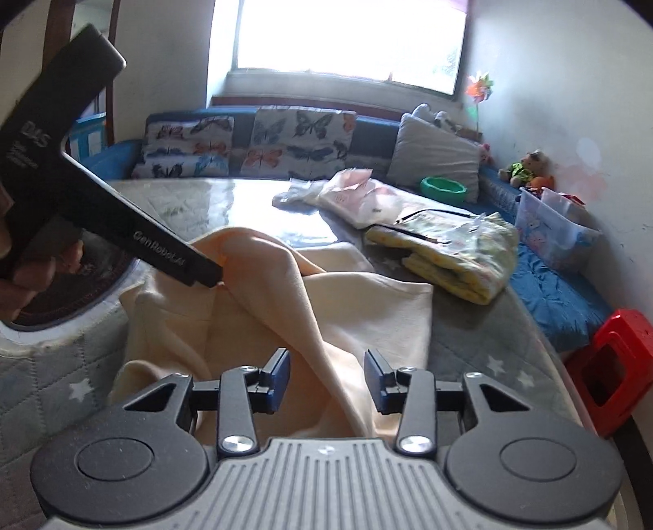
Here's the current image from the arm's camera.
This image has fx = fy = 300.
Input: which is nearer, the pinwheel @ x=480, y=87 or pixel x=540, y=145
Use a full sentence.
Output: In the comparison between the pinwheel @ x=480, y=87 and pixel x=540, y=145, the closer to the camera is pixel x=540, y=145.
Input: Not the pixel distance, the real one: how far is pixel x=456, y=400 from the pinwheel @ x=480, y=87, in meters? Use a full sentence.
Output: In the real scene, pixel x=456, y=400 and the pinwheel @ x=480, y=87 are separated by 2.299 m, point to point.
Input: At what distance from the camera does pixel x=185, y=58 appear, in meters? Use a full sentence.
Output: Measured from the camera, pixel x=185, y=58 is 1.450 m away.
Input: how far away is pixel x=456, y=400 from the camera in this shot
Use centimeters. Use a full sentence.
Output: From the viewpoint of this photo, pixel x=456, y=400 is 8.3 cm away.
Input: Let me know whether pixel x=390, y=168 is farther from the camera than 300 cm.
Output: no
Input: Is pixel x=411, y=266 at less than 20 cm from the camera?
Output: no
